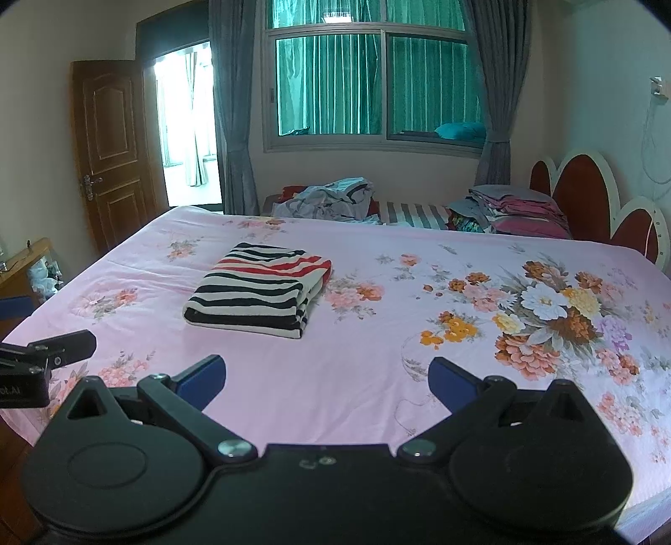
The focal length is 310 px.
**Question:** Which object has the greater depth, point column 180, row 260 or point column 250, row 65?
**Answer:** point column 250, row 65

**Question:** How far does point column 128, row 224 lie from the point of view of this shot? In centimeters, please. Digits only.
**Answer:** 218

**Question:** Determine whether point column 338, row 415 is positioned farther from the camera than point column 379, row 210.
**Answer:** no

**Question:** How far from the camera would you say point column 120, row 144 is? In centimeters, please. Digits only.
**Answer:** 192

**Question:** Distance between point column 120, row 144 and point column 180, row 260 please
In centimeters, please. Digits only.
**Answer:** 208

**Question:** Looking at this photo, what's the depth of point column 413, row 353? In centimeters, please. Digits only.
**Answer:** 47

